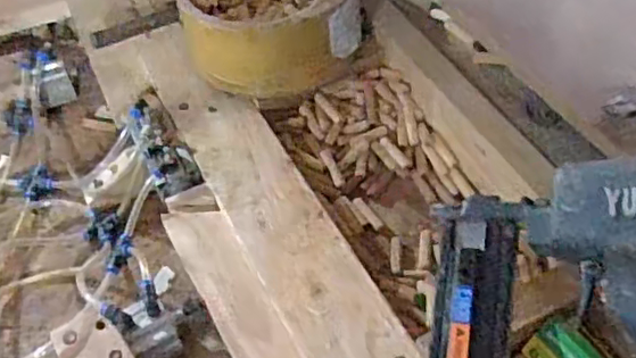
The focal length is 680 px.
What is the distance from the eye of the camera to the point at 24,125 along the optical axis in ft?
2.858

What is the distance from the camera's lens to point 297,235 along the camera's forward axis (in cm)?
72.5

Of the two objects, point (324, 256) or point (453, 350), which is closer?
point (453, 350)

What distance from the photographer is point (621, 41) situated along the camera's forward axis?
743 millimetres

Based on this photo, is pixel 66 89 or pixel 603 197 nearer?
pixel 603 197

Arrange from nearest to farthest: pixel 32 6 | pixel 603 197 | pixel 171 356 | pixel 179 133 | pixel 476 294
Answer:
pixel 603 197, pixel 476 294, pixel 171 356, pixel 179 133, pixel 32 6

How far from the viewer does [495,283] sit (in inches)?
15.06

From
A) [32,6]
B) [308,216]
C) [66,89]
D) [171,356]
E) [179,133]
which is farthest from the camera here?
[32,6]

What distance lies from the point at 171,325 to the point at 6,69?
455 mm

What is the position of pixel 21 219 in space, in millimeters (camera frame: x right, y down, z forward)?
(-362, 50, 809)

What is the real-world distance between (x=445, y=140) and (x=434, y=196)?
0.243 feet

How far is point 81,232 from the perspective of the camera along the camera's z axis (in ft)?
2.641

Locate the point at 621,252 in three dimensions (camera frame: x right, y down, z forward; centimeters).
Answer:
(14.7, 3.6, 34.0)

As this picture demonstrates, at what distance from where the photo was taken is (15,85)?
0.864 meters

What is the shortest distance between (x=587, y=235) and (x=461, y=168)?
1.582 feet

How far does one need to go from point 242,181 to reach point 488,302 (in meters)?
0.439

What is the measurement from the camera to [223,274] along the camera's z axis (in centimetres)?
71.4

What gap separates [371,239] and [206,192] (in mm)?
197

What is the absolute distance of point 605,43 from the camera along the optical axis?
743 millimetres

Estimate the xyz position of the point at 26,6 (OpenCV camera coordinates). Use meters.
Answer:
(-0.441, -0.262, 1.006)

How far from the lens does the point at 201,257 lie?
0.731 meters

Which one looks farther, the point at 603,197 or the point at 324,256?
the point at 324,256

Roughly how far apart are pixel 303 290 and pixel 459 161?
272 millimetres
